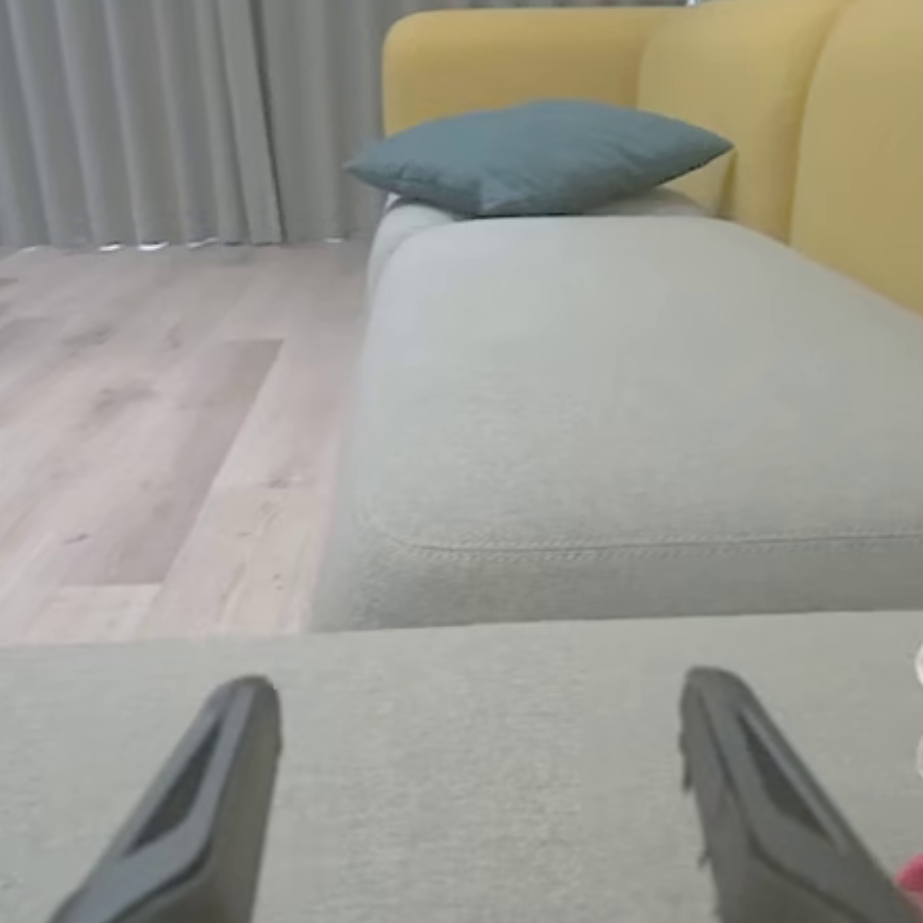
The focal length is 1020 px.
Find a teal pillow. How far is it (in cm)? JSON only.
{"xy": [535, 157], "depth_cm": 155.0}
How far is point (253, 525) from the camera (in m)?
1.42
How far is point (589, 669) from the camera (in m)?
0.38
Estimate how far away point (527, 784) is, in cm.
31.4
